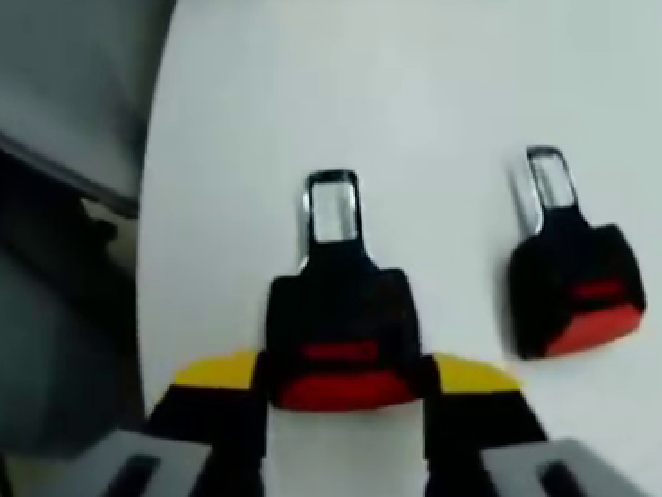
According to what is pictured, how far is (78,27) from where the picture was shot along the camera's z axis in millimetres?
153

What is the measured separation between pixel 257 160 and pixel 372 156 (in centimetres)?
5.2

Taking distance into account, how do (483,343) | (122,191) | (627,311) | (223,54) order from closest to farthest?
(627,311) < (483,343) < (122,191) < (223,54)

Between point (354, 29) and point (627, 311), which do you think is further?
point (354, 29)

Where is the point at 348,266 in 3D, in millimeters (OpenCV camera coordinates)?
(7, 7, 139)

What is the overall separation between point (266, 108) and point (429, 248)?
4.07 inches

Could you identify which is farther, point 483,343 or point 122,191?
point 122,191

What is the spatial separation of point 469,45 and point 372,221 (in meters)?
0.123

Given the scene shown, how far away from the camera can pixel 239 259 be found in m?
0.155

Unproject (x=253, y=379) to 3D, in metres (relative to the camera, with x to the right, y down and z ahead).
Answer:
(-0.020, 0.035, 0.096)

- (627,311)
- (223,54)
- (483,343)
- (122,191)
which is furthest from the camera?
(223,54)

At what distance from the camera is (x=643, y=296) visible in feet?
0.354

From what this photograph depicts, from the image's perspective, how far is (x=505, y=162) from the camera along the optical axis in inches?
6.31

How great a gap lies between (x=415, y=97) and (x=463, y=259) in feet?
0.275

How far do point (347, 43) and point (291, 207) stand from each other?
0.102 meters

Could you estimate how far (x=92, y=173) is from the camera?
0.153 m

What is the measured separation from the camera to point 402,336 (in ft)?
0.405

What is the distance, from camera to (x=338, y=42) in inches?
7.46

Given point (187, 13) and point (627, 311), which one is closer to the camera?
point (627, 311)

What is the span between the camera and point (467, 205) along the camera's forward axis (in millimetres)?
155

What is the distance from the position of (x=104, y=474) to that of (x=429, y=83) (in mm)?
200

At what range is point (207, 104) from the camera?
0.593 feet

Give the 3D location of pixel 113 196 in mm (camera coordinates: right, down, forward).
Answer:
(-107, -22, 165)
